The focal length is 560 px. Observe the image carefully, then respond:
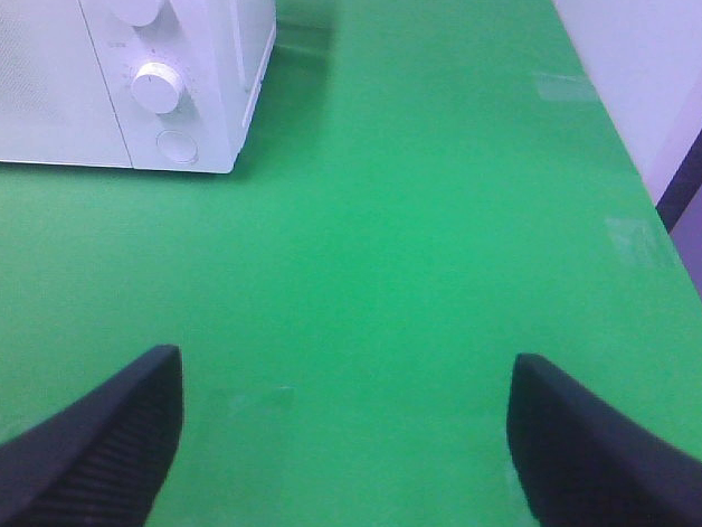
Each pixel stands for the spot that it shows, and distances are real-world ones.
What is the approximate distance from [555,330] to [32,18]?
0.46 m

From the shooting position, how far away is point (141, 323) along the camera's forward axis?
0.42 m

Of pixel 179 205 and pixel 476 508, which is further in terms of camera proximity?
pixel 179 205

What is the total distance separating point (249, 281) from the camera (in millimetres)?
451

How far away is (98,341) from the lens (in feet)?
1.34

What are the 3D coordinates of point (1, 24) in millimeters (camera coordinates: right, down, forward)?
(-259, -178, 413)

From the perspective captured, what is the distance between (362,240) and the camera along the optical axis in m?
0.49

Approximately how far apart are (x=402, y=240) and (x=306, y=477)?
21.6cm

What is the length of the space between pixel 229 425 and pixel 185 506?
0.174 feet

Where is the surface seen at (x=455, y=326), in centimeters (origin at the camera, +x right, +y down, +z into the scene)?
(8.0, 4.8, 43.2)

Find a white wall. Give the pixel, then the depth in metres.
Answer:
[653,62], 0.551 metres

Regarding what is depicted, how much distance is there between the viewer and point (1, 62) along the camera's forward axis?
17.15 inches

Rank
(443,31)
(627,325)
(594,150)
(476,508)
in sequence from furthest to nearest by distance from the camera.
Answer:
(443,31), (594,150), (627,325), (476,508)

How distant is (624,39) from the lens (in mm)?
601

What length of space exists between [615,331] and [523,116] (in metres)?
0.28

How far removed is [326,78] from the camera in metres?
0.65

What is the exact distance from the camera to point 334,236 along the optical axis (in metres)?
0.49

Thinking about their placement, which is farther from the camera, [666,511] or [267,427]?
[267,427]
